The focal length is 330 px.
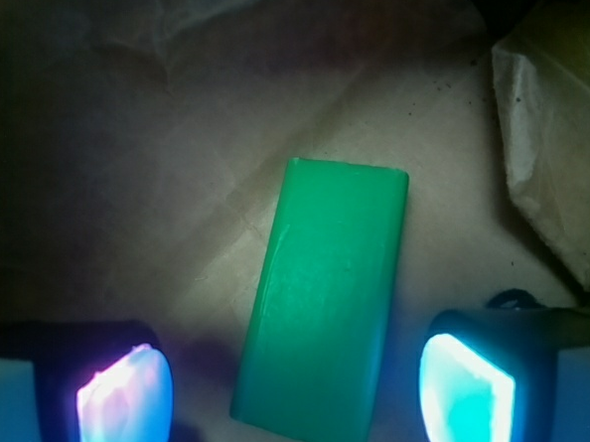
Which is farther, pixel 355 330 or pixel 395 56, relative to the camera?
pixel 395 56

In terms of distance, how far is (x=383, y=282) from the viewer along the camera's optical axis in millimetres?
70

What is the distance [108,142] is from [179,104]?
18 mm

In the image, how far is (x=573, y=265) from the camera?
0.232 feet

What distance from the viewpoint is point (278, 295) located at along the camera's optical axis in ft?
0.235

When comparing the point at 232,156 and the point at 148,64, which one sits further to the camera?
the point at 232,156

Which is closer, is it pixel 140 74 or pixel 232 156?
pixel 140 74

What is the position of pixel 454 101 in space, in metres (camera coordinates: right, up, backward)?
(0.044, 0.033, -0.090)

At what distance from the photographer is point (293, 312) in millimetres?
70

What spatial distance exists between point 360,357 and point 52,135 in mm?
76

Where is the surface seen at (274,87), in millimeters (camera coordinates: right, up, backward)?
(-5, 34, -85)

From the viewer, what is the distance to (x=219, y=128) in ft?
0.271

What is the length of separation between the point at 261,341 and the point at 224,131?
2.04 inches

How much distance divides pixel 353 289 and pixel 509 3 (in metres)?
0.089

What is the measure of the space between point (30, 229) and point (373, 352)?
7.8 cm

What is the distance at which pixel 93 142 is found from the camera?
0.220 feet

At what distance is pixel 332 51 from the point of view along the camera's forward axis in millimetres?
87

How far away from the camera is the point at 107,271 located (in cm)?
8.0

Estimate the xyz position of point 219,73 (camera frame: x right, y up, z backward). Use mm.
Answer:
(-18, 34, -76)

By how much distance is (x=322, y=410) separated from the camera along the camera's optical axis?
0.211 feet
